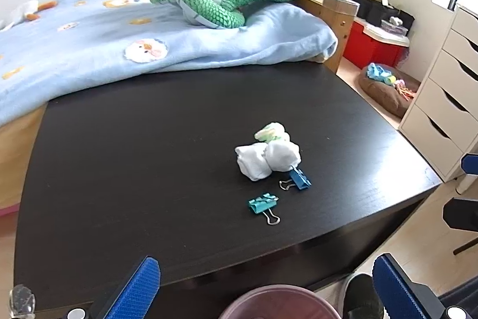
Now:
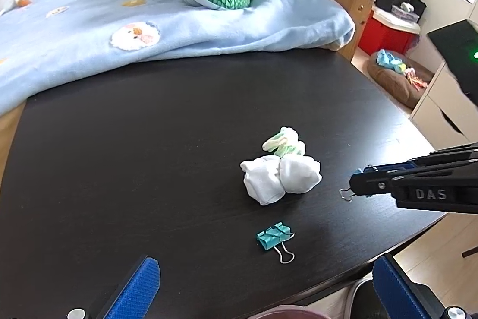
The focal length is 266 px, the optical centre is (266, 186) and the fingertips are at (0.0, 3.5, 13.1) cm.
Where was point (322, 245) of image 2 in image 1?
[304, 212]
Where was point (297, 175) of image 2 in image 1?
[279, 154]
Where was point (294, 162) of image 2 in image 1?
[276, 145]
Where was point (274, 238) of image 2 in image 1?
[262, 204]
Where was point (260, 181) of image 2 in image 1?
[250, 160]
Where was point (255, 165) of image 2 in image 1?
[246, 149]
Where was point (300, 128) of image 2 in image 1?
[286, 123]
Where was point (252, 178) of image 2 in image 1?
[243, 158]
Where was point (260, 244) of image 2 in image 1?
[251, 209]
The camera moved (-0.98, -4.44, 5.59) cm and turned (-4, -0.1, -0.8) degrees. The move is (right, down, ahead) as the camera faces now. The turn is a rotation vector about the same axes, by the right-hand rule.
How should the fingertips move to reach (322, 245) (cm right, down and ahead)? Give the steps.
Same point in image 1: (304, 212)
Lens distortion: small
With the camera's turn undone = (304, 212) rotated by (4, 0.1, 0.8) degrees = (304, 194)
Parallax in y = 194 − 245 = -51 px
Pixels from centre = 194 − 186 = 8 px
Depth = (focal length × move down − pixels from centre × move ahead) ÷ parallax = (266 × (-4.44) − 8 × 5.59) ÷ (-51) = (-1181.04 − 44.72) ÷ (-51) = -1225.76 ÷ (-51) = 24.0 cm
Right of the camera ≈ 5.3 cm
Down from the camera ≈ 5.5 cm
Offset = (right, down, depth) − fingertips = (5.3, 5.5, 24.0) − (0.0, 3.5, 13.1) = (5.3, 2.0, 10.9) cm
Between the fingers? no
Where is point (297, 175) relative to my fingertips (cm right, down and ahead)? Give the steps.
Same point in image 1: (279, 154)
Lens distortion: small
With the camera's turn undone = (279, 154) rotated by (4, 0.1, 0.8) degrees = (280, 135)
Parallax in y = 135 − 175 = -40 px
Pixels from centre = 135 − 186 = -51 px
Depth = (focal length × move down − pixels from centre × move ahead) ÷ parallax = (266 × (-4.44) − (-51) × 5.59) ÷ (-40) = (-1181.04 − (-285.09)) ÷ (-40) = -895.95 ÷ (-40) = 22.4 cm
Right of the camera = (x − centre x) × depth ÷ focal length = (297 − 266) × 22.4 ÷ 266 = 2.6 cm
Down from the camera = (y − centre y) × depth ÷ focal length = (175 − 186) × 22.4 ÷ 266 = -0.9 cm
Offset = (right, down, depth) − fingertips = (2.6, -0.9, 22.4) − (0.0, 3.5, 13.1) = (2.6, -4.4, 9.3) cm
Between the fingers? no
